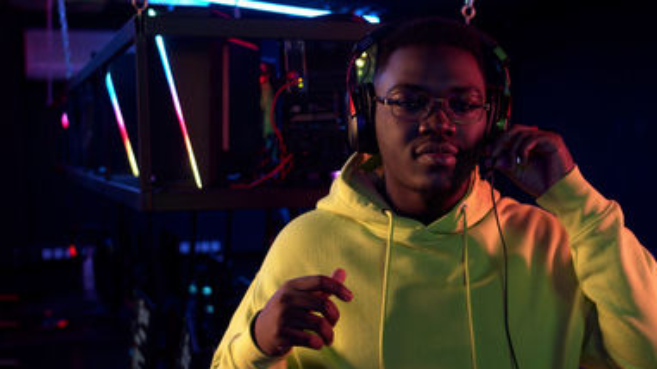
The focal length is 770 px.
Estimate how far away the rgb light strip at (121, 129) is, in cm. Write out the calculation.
Opposite edges: (106, 72), (137, 177)
True size ≈ 34.7 cm
Apparent size = √((137 - 106)² + (177 - 72)²) = 109 px
Distance from the camera = focal length · true size / apparent size = 770 · 34.7 / 109 = 245.1 cm
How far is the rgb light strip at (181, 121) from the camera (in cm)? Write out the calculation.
Opposite edges: (158, 35), (199, 188)
True size ≈ 34.4 cm
Apparent size = √((199 - 158)² + (188 - 35)²) = 158 px
Distance from the camera = focal length · true size / apparent size = 770 · 34.4 / 158 = 167.6 cm
